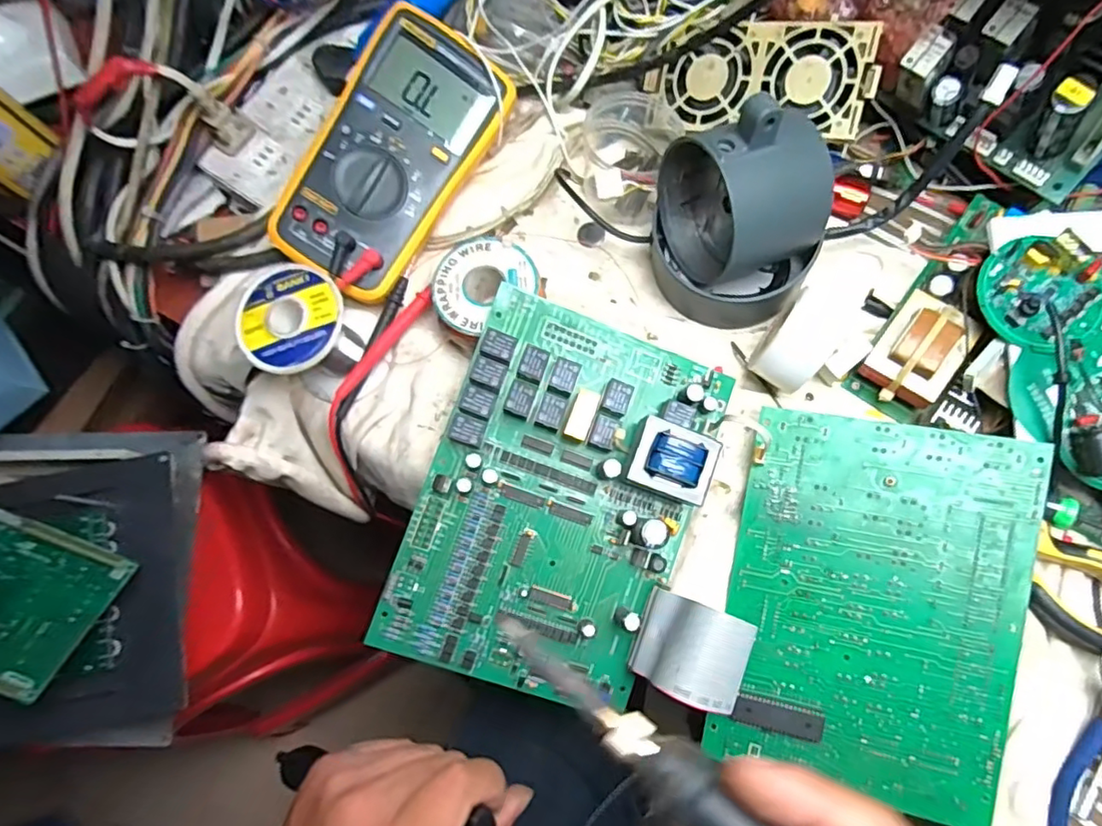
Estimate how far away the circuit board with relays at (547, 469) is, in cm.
34.8
